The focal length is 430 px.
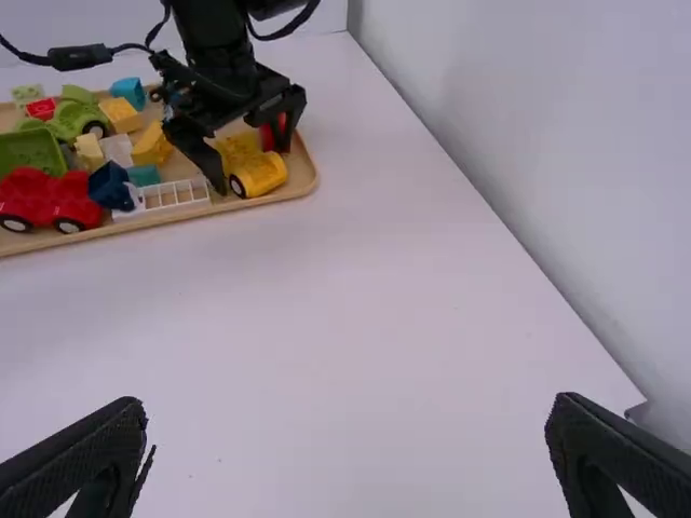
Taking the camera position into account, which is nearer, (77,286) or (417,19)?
(77,286)

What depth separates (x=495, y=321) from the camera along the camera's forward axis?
394 mm

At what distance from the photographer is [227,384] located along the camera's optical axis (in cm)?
33.8

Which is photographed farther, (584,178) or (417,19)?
(417,19)

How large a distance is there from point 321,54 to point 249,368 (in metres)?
0.56

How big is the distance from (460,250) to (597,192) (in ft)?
0.45

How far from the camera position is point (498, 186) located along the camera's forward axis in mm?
507

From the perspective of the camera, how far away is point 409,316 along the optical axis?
39.0 cm

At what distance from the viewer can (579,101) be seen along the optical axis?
0.38 m

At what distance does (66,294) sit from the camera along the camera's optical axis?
0.38 meters

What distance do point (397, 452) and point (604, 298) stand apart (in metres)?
0.25

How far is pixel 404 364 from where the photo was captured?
1.179 ft

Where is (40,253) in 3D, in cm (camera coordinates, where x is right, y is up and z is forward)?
(-29.6, 1.1, 40.6)

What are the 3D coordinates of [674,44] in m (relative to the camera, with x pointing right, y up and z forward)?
(0.233, 0.156, 0.299)

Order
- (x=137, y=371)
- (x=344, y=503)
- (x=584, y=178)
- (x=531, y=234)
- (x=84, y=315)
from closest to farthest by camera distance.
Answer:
(x=344, y=503)
(x=137, y=371)
(x=84, y=315)
(x=584, y=178)
(x=531, y=234)

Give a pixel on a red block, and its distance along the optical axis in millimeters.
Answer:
[268,134], 490 millimeters

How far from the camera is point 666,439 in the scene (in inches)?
14.37

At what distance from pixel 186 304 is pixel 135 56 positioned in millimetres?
489

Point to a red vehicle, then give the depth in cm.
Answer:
(50,201), 40.0 cm

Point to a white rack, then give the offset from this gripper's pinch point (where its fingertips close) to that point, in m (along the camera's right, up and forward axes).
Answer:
(174, 196), offset (-0.181, 0.105, 0.345)
